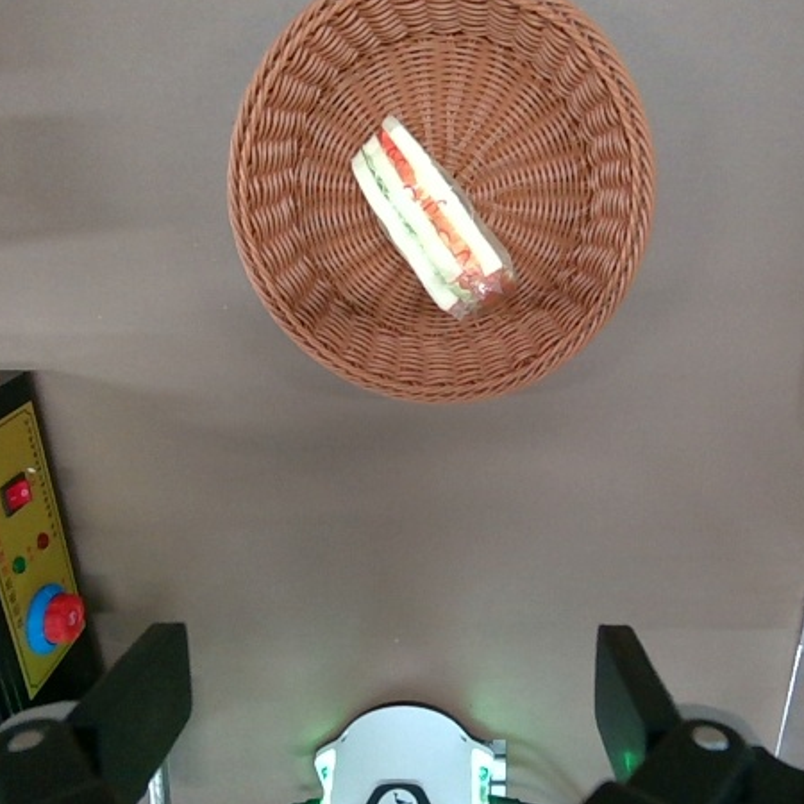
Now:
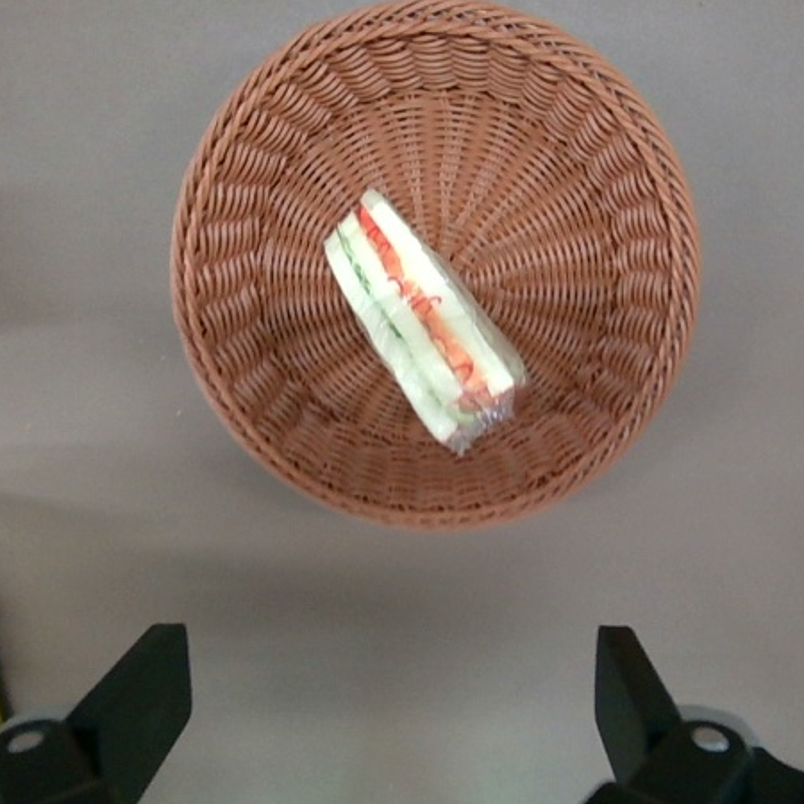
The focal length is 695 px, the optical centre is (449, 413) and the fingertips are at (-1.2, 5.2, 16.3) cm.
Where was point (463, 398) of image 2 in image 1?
[463, 277]
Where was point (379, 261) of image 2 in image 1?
[397, 173]
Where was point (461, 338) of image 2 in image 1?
[462, 231]
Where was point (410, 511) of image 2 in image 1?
[417, 386]
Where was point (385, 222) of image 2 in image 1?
[401, 142]
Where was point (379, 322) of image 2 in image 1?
[396, 222]
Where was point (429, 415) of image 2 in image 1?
[436, 290]
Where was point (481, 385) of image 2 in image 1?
[477, 267]
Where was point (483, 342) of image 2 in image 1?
[479, 234]
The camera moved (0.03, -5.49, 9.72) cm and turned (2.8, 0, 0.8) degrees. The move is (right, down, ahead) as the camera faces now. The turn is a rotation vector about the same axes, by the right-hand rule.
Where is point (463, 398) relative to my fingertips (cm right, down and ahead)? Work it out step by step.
Match in image 1: (463, 277)
Lens distortion: small
Corrected for the turn = (463, 277) rotated by (-2.8, 0, -0.8) degrees = (461, 312)
Parallax in y = 312 - 398 = -86 px
Pixels from centre = 312 - 413 = -101 px
Depth = (focal length · move down - pixels from centre · move ahead) / parallax = (695 · (-5.49) - (-101) · 9.72) / (-86) = (-3815.55 - (-981.72)) / (-86) = -2833.83 / (-86) = 33.0 cm
Right of the camera = (x - centre x) · depth / focal length = (463 - 449) · 33.0 / 695 = 0.7 cm
Down from the camera = (y - centre y) · depth / focal length = (398 - 413) · 33.0 / 695 = -0.7 cm
Offset = (right, down, depth) - fingertips = (0.7, -0.7, 33.0) - (-1.2, 5.2, 16.3) = (1.9, -5.9, 16.7) cm
Would closing now pinch that exact spot? no
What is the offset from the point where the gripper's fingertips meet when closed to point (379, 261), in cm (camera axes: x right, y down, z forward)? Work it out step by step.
Match in image 1: (397, 173)
Lens distortion: small
Corrected for the turn = (397, 173) rotated by (-2.8, 0, -0.8) degrees = (395, 211)
Parallax in y = 211 - 261 = -50 px
Pixels from centre = 211 - 413 = -202 px
Depth = (focal length · move down - pixels from centre · move ahead) / parallax = (695 · (-5.49) - (-202) · 9.72) / (-50) = (-3815.55 - (-1963.44)) / (-50) = -1852.11 / (-50) = 37.0 cm
Right of the camera = (x - centre x) · depth / focal length = (379 - 449) · 37.0 / 695 = -3.7 cm
Down from the camera = (y - centre y) · depth / focal length = (261 - 413) · 37.0 / 695 = -8.1 cm
Offset = (right, down, depth) - fingertips = (-3.7, -8.1, 37.0) - (-1.2, 5.2, 16.3) = (-2.5, -13.3, 20.7) cm
Would closing now pinch that exact spot? no
